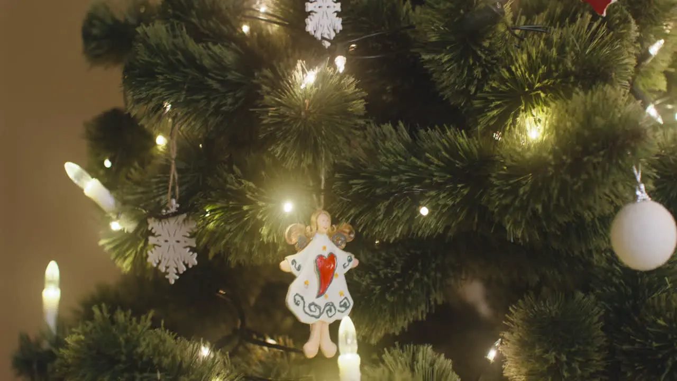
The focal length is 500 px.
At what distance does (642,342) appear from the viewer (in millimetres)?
428

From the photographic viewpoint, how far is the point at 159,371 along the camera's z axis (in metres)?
0.40

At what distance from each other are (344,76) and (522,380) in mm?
326

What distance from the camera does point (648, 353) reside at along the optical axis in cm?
43

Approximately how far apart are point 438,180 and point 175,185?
0.30 m

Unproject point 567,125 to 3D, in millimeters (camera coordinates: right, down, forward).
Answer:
(170, -48, 369)

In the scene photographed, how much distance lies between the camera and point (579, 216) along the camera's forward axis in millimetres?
444

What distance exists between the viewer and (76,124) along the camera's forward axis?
37.0 inches

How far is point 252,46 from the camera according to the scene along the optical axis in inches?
19.8

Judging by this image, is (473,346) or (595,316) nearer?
(595,316)

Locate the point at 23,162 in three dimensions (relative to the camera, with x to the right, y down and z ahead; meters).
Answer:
(-0.56, -0.05, 0.89)

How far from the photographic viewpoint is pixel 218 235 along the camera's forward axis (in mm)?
513

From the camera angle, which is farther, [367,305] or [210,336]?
[210,336]

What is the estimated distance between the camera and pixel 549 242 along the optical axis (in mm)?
471

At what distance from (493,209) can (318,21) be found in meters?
0.24

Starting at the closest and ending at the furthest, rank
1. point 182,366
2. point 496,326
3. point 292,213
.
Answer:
point 182,366, point 292,213, point 496,326

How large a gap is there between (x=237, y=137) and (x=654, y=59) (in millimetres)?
480

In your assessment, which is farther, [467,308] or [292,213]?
[467,308]

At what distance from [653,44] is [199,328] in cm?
63

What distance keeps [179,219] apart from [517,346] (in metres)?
0.36

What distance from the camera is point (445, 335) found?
60 centimetres

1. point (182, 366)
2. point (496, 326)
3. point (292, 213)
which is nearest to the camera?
point (182, 366)

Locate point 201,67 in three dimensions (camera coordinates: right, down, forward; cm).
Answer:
(-13, -12, 47)
